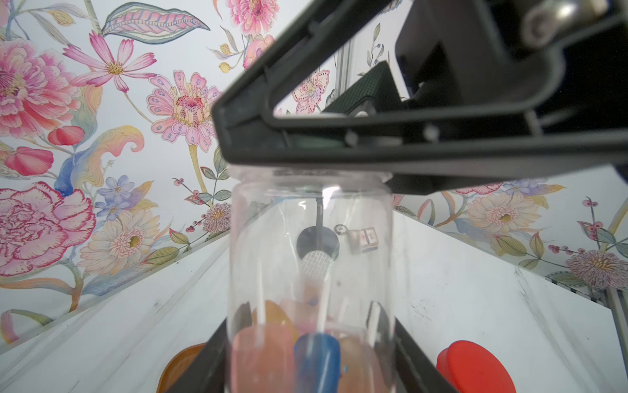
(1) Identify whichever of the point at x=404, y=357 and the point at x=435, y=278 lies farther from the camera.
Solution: The point at x=435, y=278.
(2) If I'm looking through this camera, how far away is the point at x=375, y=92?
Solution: 4.1 in.
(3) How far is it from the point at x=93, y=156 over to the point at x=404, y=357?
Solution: 19.5 in.
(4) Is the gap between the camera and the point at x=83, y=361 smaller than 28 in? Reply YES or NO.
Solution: YES.
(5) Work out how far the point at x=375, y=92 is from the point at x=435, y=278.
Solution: 19.3 in.
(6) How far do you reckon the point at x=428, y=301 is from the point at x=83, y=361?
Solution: 22.6 in.
